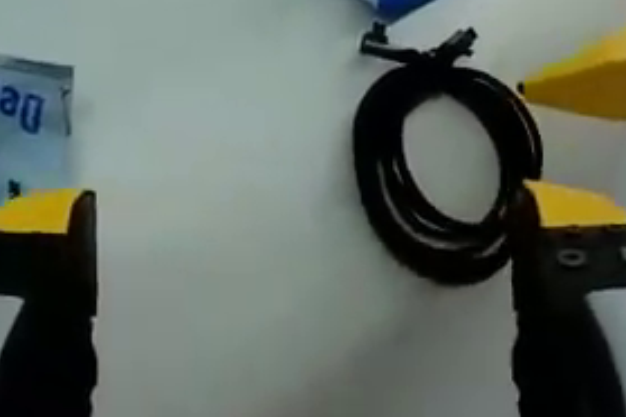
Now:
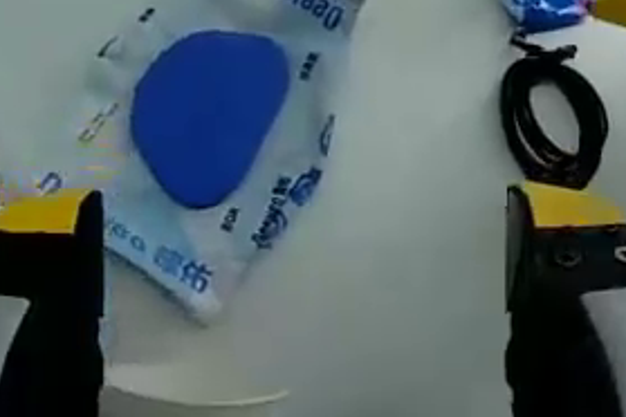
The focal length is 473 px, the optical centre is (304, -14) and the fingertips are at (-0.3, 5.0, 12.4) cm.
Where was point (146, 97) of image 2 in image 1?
out of view
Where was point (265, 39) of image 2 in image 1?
out of view
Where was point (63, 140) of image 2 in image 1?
out of view
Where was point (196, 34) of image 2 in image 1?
out of view
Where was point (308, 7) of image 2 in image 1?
out of view
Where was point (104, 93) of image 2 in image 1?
out of view
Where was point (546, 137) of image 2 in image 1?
[426, 201]
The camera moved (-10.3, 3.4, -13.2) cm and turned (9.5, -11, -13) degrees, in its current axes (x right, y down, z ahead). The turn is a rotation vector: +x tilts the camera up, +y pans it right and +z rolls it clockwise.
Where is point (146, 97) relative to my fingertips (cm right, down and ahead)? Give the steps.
In image 1: out of view, so can't triangulate
Estimated depth: about 23.3 cm
Right of the camera: about -8.2 cm
Down from the camera: about 5.8 cm
From the fingertips = (right, down, depth) - fingertips = (-8.2, 5.8, 23.3) - (-0.3, 5.0, 12.4) = (-7.9, 0.8, 10.9) cm
Is that point where the fingertips would close? no
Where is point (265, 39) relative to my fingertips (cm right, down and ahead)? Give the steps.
In image 1: out of view, so can't triangulate
Estimated depth: about 27.9 cm
Right of the camera = (x - centre x) * depth / focal length = (265 - 304) * 27.9 / 473 = -2.3 cm
Down from the camera = (y - centre y) * depth / focal length = (39 - (-14)) * 27.9 / 473 = 3.1 cm
From the fingertips = (right, down, depth) - fingertips = (-2.3, 3.1, 27.9) - (-0.3, 5.0, 12.4) = (-2.0, -1.9, 15.5) cm
Is that point where the fingertips would close? no
